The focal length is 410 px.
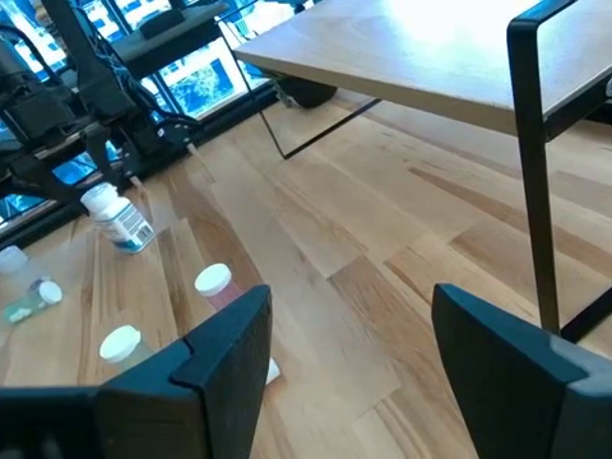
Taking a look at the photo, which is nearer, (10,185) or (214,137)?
(10,185)

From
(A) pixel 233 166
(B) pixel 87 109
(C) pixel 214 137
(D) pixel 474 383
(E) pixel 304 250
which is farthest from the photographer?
(C) pixel 214 137

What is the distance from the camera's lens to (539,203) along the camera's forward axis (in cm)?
16.1

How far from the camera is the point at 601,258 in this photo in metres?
0.258

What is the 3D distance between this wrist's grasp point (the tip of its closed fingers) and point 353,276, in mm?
229

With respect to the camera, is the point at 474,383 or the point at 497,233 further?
the point at 497,233

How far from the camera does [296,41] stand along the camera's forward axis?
0.374 m

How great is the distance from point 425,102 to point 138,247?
0.425 meters

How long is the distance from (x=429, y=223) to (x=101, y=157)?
391mm

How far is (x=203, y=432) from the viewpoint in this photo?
6.0 cm

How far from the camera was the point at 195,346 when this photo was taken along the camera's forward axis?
0.071 meters

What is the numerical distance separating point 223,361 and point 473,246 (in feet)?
0.917

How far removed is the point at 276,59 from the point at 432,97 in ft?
0.660

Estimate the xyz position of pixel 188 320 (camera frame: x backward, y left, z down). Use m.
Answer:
(-0.376, 0.106, 0.082)

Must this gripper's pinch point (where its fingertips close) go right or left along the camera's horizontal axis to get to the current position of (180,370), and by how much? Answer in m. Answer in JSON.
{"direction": "left", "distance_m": 0.033}

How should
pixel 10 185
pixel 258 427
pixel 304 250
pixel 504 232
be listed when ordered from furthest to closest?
pixel 10 185 → pixel 304 250 → pixel 504 232 → pixel 258 427

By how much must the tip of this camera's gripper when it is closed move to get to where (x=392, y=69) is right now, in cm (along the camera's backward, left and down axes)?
(-11.9, -3.4, -10.8)

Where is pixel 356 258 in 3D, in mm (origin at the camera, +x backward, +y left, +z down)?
(-350, -43, 24)

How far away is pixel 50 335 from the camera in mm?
449

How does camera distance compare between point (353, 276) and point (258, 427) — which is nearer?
point (258, 427)

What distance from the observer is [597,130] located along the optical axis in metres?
0.353

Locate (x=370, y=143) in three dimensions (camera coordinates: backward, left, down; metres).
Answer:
(-0.494, -0.078, -0.103)

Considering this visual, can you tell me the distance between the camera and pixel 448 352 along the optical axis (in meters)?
0.094

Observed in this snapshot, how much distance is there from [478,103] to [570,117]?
0.111 feet

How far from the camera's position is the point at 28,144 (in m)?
0.446

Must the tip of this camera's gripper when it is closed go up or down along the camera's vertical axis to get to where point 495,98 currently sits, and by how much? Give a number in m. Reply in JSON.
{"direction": "up", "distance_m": 0.070}

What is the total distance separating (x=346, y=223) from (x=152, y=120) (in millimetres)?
462
